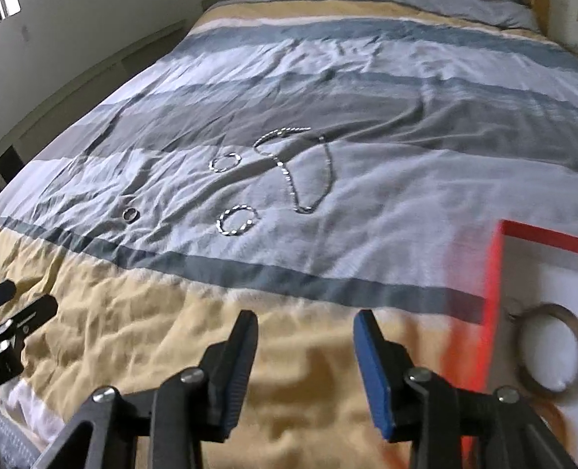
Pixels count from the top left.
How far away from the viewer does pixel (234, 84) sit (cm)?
Looks like 56 centimetres.

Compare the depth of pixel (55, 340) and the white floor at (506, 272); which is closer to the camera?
It's the white floor at (506, 272).

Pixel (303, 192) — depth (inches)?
Looks like 12 inches.

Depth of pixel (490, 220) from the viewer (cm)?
It's 23 centimetres away.

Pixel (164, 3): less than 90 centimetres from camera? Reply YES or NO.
NO

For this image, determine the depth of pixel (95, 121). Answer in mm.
I'd say 643 millimetres.

